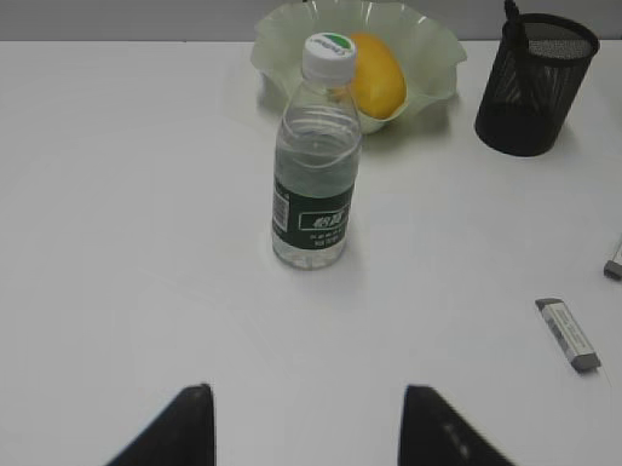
With the plate at (432, 56) as the reference, the bottle at (316, 157) lies to the left in the picture.
the bottle at (316, 157) is the destination; in depth from the camera, the plate at (432, 56) goes closer
The vertical direction in the picture that takes the plate at (432, 56) to the bottle at (316, 157) is down.
